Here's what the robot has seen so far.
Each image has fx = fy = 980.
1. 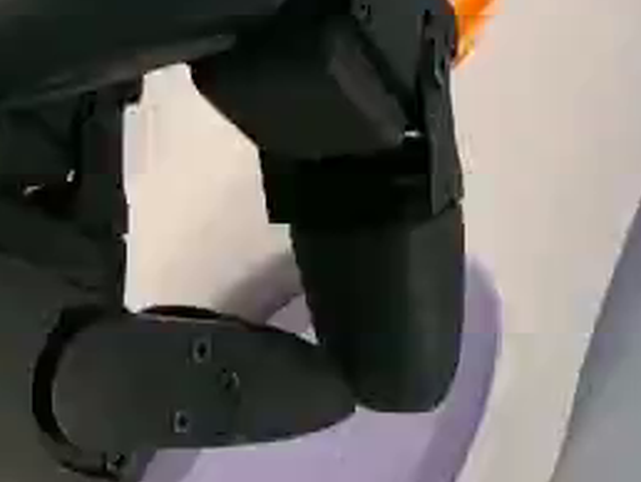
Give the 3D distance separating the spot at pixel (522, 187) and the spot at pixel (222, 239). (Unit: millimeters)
Approx. 189 millimetres.
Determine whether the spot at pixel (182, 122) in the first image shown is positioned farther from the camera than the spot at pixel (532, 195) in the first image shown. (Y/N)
N.
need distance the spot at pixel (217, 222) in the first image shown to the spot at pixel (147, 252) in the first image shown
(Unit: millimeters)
Approx. 24 millimetres.
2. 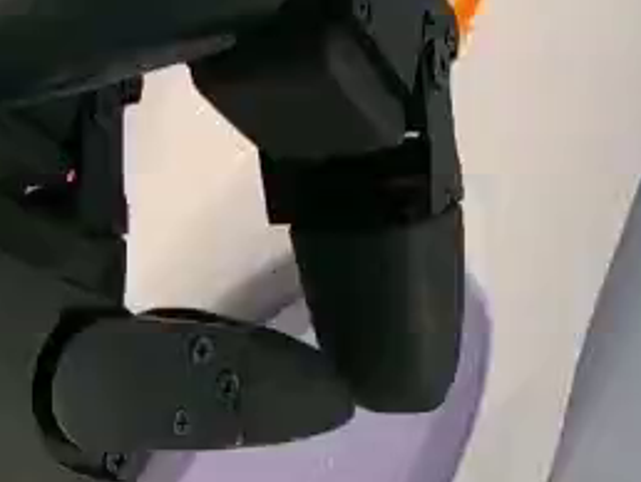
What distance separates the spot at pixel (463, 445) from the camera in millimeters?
Approx. 409 millimetres.
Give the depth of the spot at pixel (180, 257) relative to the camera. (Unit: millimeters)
Approx. 262 millimetres.
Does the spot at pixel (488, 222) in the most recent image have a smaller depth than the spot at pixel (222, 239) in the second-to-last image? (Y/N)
N.
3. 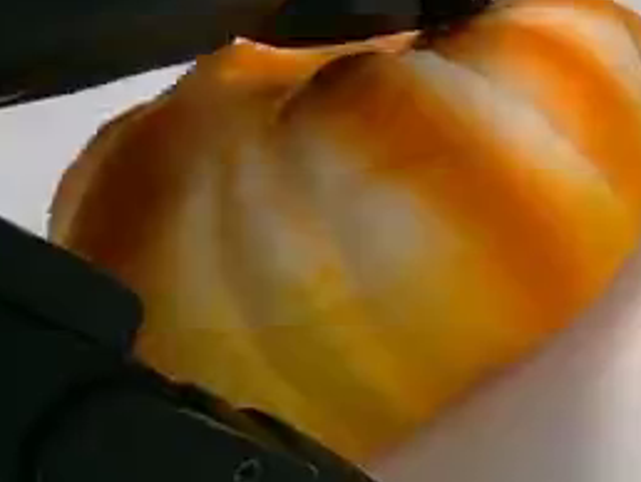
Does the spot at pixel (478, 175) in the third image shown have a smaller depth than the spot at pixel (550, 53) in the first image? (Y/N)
Y.
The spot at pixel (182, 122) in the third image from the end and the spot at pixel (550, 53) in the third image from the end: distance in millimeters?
Approx. 195 millimetres.
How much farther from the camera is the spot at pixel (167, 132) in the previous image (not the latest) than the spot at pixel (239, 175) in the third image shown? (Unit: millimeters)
106 millimetres.
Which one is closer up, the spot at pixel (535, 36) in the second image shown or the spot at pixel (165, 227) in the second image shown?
The spot at pixel (165, 227) in the second image shown.
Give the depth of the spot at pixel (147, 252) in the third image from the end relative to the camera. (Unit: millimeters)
Approx. 249 millimetres.
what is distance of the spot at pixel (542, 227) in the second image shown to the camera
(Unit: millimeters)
Approx. 457 millimetres.
